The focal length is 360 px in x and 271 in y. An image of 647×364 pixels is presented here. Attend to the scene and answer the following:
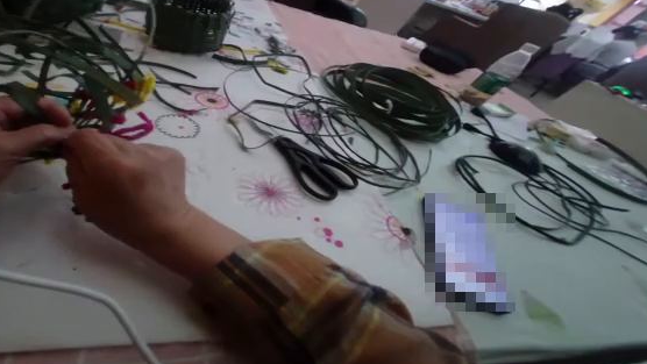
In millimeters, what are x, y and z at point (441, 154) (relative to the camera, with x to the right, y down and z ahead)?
(199, -71, 687)

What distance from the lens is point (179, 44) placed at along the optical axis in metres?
0.525

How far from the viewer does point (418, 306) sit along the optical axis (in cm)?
40.6

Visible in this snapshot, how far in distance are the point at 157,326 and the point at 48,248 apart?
0.111 metres

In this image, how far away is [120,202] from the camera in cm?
22.7

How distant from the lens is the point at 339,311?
27.1 centimetres

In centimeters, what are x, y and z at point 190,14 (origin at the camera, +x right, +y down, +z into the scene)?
(-20.3, -34.4, 48.2)

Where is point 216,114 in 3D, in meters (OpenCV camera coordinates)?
(-0.144, -0.119, 0.467)

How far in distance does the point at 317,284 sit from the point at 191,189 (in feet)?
0.586

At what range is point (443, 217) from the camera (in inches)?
20.55

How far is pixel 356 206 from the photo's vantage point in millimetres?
468

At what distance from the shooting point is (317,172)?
1.520 feet

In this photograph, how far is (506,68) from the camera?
911mm

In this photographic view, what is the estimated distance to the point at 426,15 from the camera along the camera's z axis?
349.9cm

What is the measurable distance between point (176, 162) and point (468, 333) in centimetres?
34.3
